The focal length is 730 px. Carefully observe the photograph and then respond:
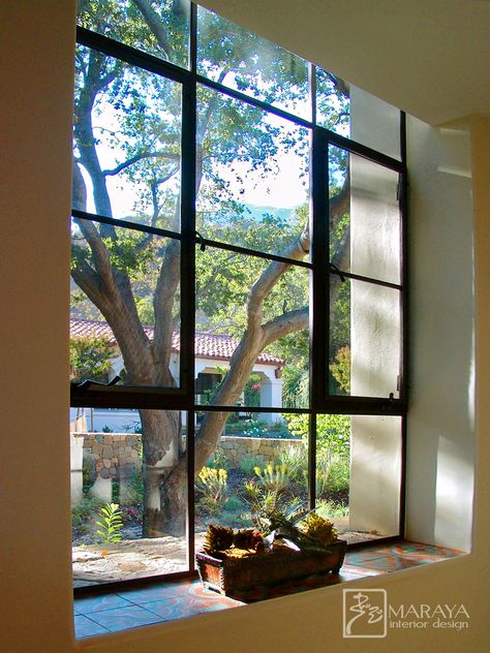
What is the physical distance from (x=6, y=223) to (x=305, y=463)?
182 cm

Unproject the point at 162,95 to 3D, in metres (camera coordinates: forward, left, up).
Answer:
(2.74, 0.31, 0.87)

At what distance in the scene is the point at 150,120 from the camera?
2699 millimetres

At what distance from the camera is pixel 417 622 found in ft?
10.1

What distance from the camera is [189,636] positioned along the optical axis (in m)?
2.25

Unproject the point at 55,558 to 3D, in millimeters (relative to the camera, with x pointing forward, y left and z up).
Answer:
(1910, 498, -610)

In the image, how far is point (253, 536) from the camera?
2.72 meters

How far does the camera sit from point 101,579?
8.13 feet

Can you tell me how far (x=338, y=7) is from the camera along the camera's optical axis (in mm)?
2686

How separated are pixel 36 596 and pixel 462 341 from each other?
239 cm

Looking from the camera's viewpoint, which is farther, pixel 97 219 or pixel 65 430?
pixel 97 219

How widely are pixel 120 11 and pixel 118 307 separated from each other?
1.09 meters

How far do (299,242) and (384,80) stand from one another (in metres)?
0.80

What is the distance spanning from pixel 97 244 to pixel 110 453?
0.73m

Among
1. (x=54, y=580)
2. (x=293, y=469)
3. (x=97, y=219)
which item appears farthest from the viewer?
(x=293, y=469)

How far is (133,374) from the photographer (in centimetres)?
257

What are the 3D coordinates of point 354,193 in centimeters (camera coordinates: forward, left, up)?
(365, -55, 67)

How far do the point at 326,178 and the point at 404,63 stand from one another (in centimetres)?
60

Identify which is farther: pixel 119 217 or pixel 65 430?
pixel 119 217

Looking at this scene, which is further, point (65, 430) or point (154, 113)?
point (154, 113)

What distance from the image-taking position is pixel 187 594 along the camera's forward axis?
2512 mm

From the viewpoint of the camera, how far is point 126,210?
2.59 m

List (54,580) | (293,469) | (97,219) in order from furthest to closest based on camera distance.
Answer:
(293,469) > (97,219) > (54,580)
